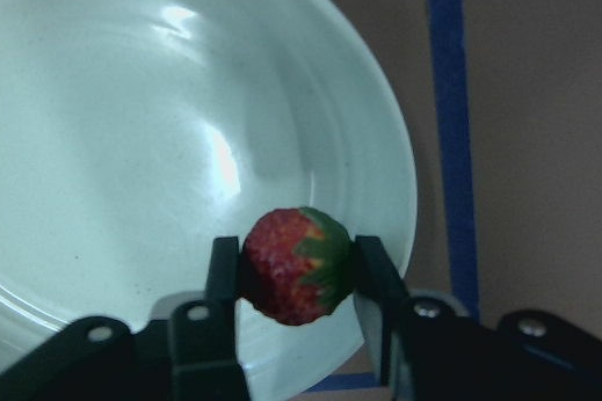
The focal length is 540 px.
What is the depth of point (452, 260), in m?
0.20
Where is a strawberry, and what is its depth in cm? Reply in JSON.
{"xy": [295, 256], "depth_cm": 14.2}
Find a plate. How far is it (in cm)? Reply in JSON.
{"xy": [115, 82], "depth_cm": 17.3}
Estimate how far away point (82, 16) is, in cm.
16.2
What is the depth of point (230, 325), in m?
0.12
